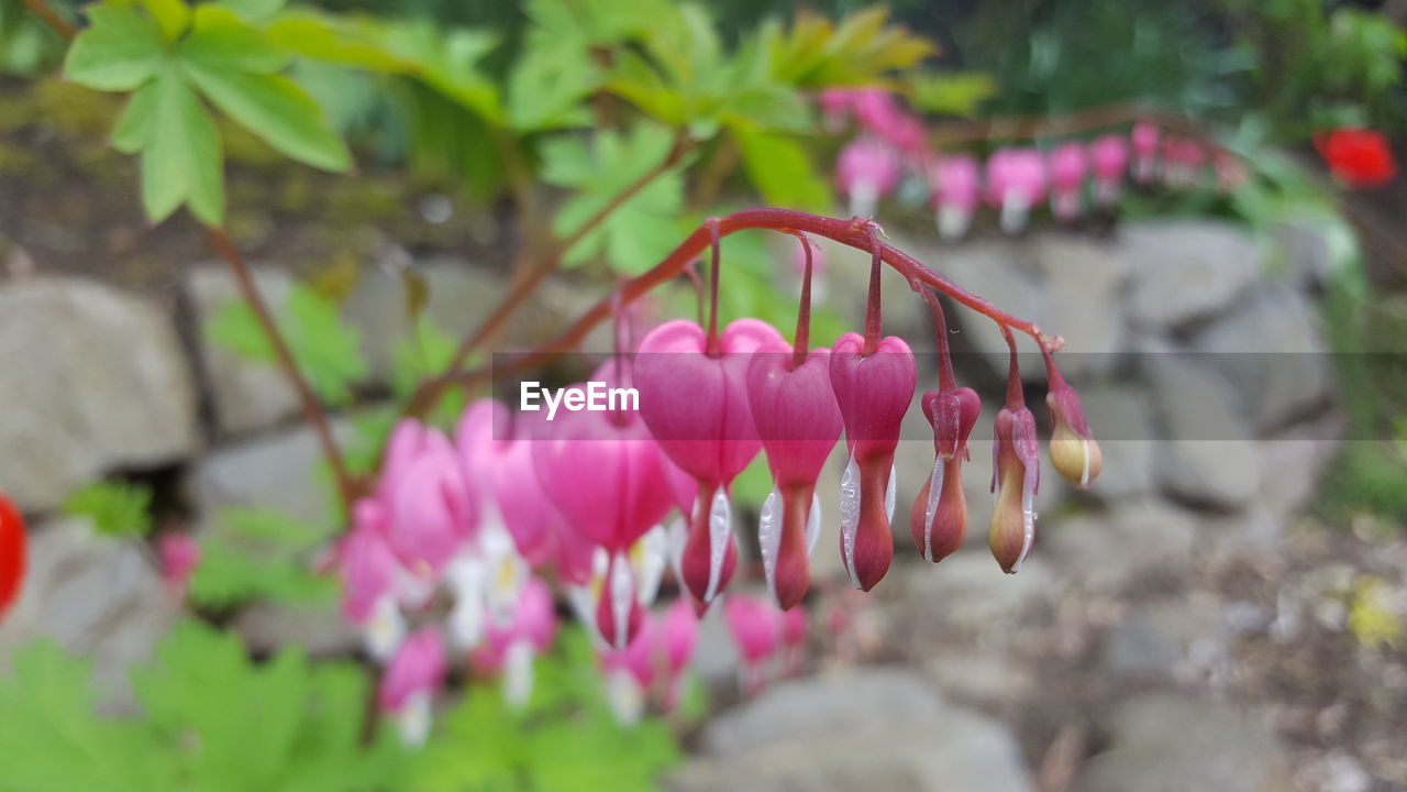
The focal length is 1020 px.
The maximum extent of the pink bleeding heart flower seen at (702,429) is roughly 2.9 cm.
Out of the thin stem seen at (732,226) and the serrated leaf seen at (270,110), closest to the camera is the thin stem.
